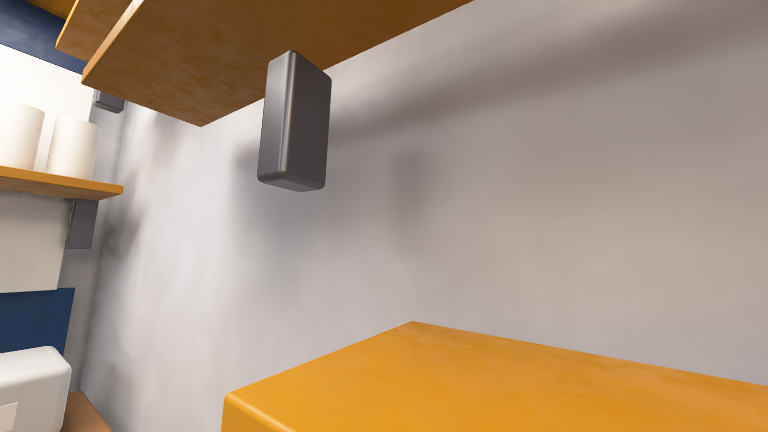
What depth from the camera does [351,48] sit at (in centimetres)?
50.4

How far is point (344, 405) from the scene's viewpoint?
0.549 ft

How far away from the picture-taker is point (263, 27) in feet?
1.521

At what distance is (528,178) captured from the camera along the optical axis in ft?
1.361

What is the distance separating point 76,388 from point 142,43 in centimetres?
199.3

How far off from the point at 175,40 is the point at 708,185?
817 millimetres

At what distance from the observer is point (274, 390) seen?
0.182 meters

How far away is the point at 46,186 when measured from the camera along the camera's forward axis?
1.111 metres

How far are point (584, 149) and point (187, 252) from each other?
1189 millimetres

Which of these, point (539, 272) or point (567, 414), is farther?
point (539, 272)

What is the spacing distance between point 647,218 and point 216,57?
74.9 centimetres

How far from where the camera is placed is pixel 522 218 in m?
0.412

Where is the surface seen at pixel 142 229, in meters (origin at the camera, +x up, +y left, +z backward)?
(-0.063, 1.124, -1.287)

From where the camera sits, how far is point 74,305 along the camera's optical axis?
149.5 cm

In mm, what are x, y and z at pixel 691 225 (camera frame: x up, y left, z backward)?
(-11, -351, -315)

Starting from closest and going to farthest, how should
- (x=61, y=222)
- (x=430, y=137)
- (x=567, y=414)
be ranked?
(x=567, y=414) → (x=430, y=137) → (x=61, y=222)

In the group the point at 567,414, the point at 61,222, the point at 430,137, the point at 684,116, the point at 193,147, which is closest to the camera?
the point at 567,414

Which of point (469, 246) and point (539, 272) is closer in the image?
point (539, 272)

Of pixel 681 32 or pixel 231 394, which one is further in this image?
pixel 681 32

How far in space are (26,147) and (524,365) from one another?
181.5 centimetres

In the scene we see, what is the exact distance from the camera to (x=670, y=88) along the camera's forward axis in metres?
0.340

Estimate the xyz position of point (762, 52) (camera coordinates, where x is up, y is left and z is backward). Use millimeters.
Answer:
(179, -415, -303)

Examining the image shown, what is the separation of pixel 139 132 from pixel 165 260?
2.909ft
